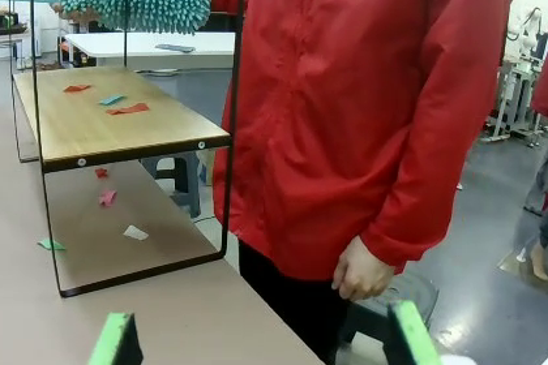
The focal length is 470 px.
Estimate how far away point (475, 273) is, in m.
2.04
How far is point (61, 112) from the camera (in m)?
0.54
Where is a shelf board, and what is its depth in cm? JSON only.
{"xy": [99, 256], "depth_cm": 55.9}
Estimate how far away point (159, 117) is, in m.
0.55
